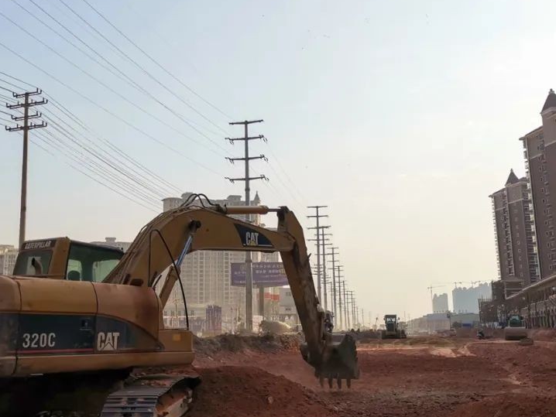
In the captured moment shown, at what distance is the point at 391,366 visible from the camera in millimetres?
23752

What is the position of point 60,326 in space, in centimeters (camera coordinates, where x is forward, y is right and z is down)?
(693, -262, 143)

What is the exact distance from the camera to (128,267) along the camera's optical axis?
349 inches

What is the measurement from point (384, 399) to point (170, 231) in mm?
7119

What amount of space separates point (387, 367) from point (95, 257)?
17.0 m

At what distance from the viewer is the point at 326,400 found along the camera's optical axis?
1270cm

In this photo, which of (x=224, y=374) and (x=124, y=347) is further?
(x=224, y=374)

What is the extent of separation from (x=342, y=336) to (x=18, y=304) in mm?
8158

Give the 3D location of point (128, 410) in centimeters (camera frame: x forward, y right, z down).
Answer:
(713, -186, 250)

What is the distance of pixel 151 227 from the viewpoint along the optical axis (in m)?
9.24

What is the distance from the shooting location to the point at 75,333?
23.3ft

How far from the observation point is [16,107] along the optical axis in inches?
1257

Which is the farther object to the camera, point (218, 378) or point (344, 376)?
point (344, 376)

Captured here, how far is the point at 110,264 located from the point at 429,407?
719 cm

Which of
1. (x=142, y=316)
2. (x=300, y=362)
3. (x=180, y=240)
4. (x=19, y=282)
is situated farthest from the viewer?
(x=300, y=362)

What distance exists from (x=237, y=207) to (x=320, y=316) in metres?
3.17

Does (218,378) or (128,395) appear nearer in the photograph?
(128,395)

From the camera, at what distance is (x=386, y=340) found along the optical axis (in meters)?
61.0

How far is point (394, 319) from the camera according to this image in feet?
204

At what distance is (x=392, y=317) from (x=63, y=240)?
187ft

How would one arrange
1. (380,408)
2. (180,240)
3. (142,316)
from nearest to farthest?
(142,316) → (180,240) → (380,408)

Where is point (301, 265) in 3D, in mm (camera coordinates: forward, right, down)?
(12068, 487, 1199)

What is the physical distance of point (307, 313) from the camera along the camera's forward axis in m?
12.1
